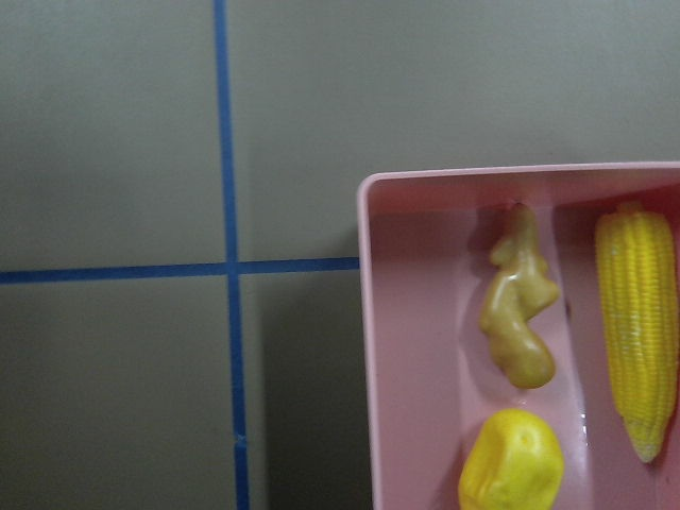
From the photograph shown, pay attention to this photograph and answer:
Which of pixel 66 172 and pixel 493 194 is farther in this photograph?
pixel 66 172

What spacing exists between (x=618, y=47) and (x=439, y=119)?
0.526 ft

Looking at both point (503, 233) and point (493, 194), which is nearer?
point (493, 194)

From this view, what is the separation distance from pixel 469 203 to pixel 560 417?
0.602ft

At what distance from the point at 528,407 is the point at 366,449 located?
0.435 ft

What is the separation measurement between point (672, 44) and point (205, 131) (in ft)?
1.276

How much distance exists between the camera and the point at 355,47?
40.2 cm

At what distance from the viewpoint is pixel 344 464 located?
0.390 meters

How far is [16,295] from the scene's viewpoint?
0.393 m

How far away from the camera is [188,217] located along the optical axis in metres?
0.397

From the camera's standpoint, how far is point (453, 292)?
1.290ft

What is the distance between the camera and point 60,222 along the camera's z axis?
0.396 metres

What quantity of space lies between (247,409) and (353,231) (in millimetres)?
165

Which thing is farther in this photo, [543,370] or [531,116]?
[531,116]

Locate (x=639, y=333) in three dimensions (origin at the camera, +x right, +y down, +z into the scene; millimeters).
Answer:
(211, 53, 349)

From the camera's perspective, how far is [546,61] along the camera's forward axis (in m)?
0.403

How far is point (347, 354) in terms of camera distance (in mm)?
394

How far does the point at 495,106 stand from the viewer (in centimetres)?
40.2

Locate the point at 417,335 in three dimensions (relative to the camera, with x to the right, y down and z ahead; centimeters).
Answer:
(6.1, 6.1, 39.1)

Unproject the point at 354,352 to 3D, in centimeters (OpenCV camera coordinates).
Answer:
(1.1, 7.5, 39.4)

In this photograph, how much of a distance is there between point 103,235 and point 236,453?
8.00 inches
